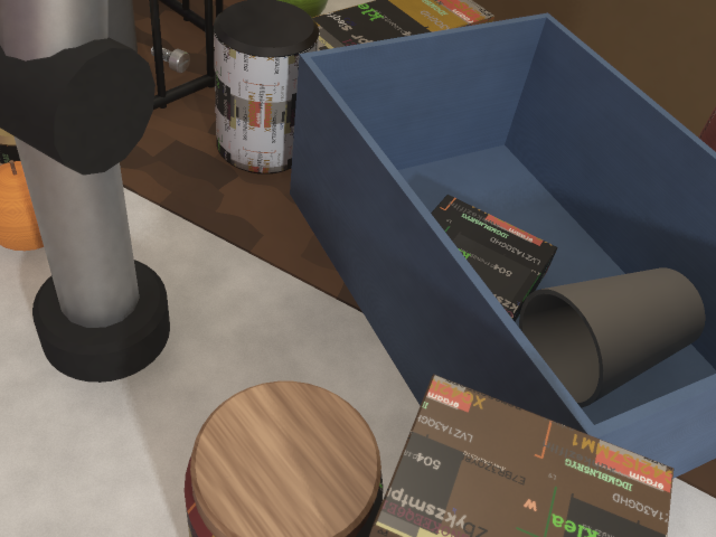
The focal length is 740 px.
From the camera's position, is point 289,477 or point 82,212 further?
point 82,212

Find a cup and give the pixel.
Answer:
(618, 327)

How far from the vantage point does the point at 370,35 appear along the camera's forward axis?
608mm

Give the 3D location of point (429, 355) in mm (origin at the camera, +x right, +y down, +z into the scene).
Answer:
(40, 49, 420)

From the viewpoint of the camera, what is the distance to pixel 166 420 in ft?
1.390

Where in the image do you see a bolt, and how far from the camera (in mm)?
(176, 59), 640 mm

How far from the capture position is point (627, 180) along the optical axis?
0.518 m

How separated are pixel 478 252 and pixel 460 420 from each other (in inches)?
9.94

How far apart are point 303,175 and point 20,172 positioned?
18.6cm

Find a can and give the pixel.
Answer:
(258, 82)

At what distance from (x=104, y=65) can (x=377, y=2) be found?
393mm

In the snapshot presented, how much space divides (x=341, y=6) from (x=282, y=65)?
0.305 meters

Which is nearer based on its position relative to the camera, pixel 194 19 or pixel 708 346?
pixel 708 346

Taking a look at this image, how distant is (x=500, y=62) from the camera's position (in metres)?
0.559

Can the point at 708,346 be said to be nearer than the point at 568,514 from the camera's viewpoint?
No

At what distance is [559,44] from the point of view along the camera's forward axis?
54.2cm

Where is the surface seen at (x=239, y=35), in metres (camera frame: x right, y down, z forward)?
(-0.080, -0.158, 0.502)

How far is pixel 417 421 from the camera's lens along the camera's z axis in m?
0.259

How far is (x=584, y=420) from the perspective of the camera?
31.1 centimetres

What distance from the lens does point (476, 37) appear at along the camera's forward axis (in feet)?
1.737
